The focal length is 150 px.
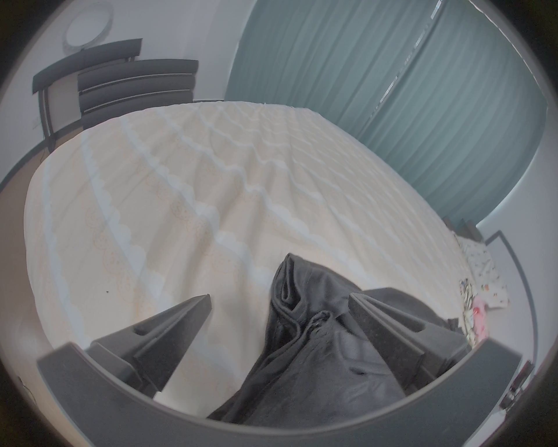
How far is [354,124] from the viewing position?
1172 millimetres

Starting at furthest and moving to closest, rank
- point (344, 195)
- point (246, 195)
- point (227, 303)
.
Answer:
1. point (344, 195)
2. point (246, 195)
3. point (227, 303)

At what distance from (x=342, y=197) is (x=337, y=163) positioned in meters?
0.17

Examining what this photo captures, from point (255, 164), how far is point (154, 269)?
200 mm

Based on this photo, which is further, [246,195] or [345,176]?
[345,176]

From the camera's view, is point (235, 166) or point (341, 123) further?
point (341, 123)

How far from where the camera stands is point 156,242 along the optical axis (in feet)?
0.35

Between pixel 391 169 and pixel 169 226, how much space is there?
1.22 m

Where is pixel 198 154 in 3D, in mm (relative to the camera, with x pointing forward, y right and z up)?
(198, -120, 103)

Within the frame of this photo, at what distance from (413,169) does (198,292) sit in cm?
175.7

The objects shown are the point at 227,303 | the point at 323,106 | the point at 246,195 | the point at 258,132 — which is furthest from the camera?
the point at 323,106

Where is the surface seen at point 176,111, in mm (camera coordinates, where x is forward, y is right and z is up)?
(239, -221, 243)

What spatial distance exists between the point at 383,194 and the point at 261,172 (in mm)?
399

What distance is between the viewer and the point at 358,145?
2.648ft

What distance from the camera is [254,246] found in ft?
0.48

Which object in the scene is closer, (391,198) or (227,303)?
(227,303)

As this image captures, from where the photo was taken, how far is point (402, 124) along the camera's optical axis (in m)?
0.94

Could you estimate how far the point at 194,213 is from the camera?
140mm

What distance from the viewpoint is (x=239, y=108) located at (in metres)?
0.38

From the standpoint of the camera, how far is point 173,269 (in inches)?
4.05

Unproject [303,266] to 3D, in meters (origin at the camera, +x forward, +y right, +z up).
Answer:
(0.135, 0.023, -0.039)

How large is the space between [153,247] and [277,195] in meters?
0.16

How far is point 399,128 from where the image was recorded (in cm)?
97.4
